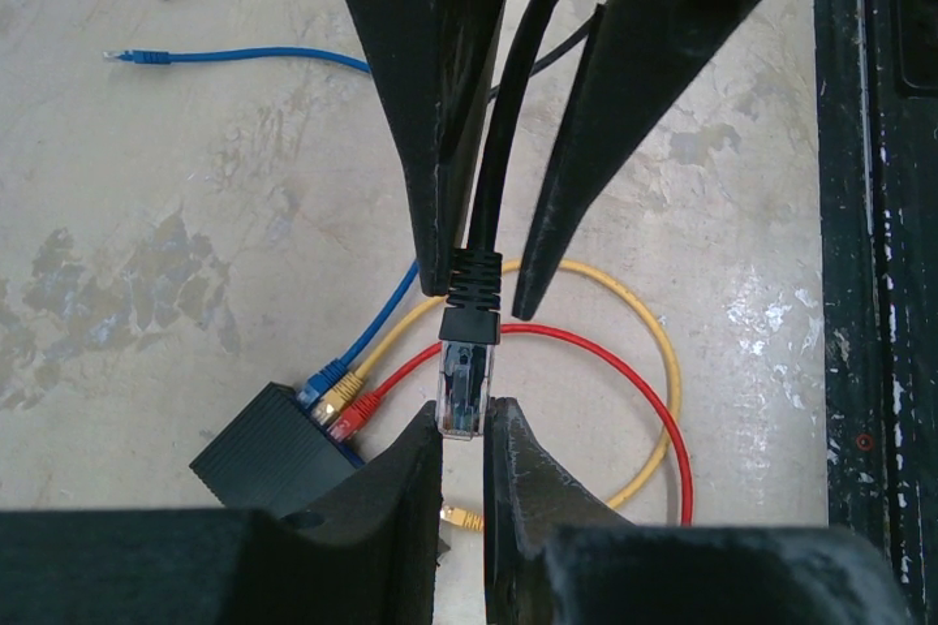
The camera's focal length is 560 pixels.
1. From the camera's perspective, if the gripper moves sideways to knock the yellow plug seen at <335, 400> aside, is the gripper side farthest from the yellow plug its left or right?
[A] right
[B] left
[A] right
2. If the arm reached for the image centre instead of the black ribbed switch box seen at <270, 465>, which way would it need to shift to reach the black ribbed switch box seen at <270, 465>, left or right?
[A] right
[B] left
[B] left
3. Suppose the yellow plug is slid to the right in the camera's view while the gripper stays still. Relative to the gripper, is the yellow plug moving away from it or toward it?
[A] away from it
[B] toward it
[B] toward it
